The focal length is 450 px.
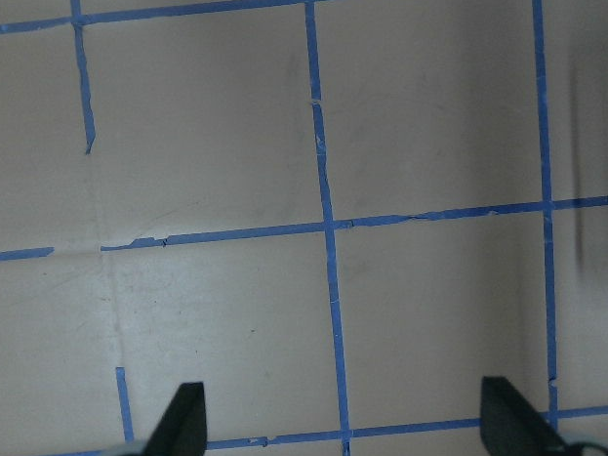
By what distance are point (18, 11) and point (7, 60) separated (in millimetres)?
52

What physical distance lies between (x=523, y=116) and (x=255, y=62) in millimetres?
289

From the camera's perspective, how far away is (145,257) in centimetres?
49.8

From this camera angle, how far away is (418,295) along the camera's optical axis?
1.639ft

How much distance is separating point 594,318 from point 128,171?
537 millimetres

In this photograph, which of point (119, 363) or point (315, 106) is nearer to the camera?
point (315, 106)

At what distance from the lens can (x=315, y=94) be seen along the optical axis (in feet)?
1.568

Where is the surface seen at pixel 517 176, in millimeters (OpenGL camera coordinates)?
(229, 56, -485)

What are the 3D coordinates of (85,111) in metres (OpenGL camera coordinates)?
(-0.232, 0.123, -0.482)

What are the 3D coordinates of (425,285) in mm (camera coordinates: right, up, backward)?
(134, -63, -498)

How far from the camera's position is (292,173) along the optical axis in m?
0.487

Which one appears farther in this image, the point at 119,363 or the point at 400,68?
the point at 119,363

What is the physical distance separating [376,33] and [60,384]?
51.7 centimetres

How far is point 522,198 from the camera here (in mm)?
488

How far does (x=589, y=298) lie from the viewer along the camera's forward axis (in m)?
0.498

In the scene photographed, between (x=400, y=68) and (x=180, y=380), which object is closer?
(x=400, y=68)

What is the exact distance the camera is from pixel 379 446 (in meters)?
0.518

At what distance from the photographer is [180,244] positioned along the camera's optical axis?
0.496 m

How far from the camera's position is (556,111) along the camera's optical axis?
47.8 centimetres

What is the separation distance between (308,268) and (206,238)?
0.381 ft

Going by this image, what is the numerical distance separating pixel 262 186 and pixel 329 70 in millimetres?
141
